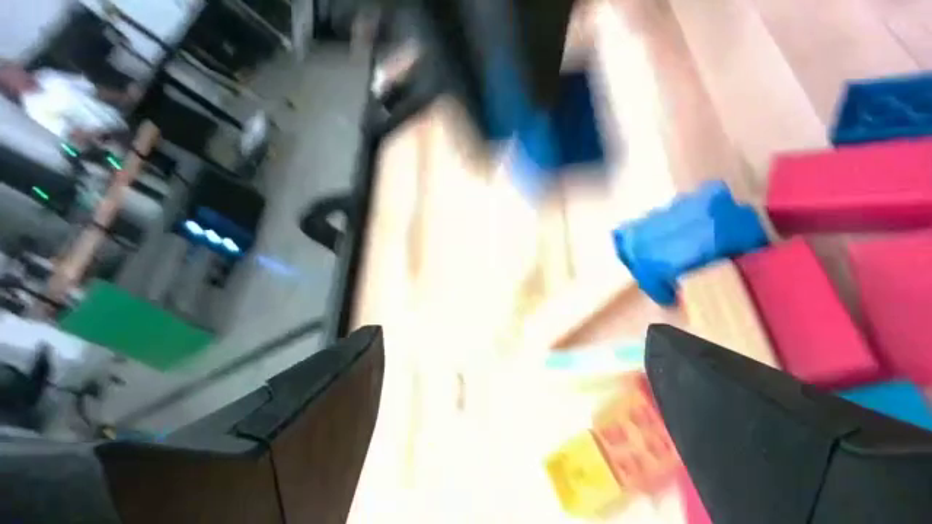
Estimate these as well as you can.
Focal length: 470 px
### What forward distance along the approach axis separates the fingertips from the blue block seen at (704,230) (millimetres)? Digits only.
131

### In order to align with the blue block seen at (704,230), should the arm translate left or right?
right

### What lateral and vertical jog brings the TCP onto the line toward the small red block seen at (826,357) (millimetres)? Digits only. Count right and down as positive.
[129, 40]

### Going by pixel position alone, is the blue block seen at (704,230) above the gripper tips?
yes

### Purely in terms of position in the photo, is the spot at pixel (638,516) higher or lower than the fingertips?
lower

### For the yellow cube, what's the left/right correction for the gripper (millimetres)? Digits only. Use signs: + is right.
48

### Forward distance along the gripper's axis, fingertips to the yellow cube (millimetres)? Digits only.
80

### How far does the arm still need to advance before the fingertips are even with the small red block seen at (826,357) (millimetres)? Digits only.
63

